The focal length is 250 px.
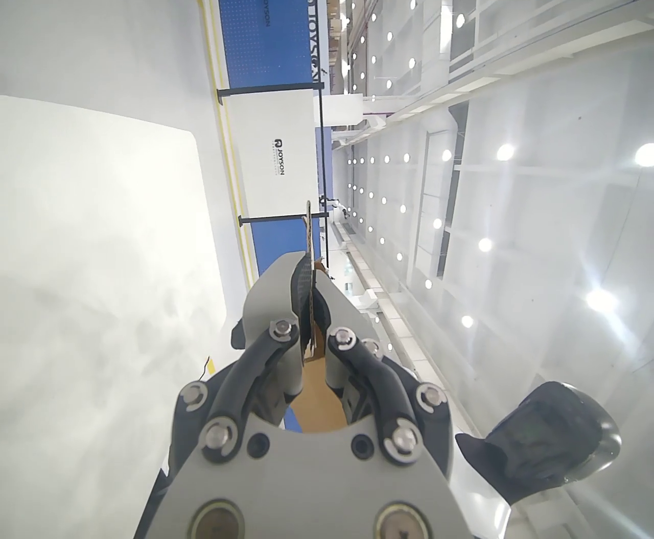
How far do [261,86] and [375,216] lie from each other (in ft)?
20.036

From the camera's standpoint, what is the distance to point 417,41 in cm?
500.8

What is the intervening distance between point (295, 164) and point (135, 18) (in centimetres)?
188.0

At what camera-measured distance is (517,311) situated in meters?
4.029

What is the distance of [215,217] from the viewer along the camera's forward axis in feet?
7.931

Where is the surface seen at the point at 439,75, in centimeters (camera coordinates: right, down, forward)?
(252.4, -396.1, 461.9)

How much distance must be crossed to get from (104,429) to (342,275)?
6823 millimetres

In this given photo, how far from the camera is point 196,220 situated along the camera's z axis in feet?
2.162

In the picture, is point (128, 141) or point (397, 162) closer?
point (128, 141)

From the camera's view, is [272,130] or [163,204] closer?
[163,204]

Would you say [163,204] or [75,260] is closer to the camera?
[75,260]

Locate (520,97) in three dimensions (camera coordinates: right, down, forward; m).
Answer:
(3.400, -2.886, 3.670)

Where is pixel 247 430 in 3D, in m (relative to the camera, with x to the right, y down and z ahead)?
(-0.016, 0.039, 0.060)

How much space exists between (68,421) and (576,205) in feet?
16.443

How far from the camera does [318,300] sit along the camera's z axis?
0.112 meters

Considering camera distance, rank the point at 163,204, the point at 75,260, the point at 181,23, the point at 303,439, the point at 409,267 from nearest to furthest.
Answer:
1. the point at 303,439
2. the point at 75,260
3. the point at 163,204
4. the point at 181,23
5. the point at 409,267

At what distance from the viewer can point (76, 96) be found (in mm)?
893

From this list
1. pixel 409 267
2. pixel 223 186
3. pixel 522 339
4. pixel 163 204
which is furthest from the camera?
pixel 409 267

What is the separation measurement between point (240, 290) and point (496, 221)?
4596 mm

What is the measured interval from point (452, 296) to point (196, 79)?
229.56 inches

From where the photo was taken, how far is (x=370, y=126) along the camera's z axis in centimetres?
654.5

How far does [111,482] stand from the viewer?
0.314 meters

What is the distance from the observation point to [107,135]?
34.7 cm
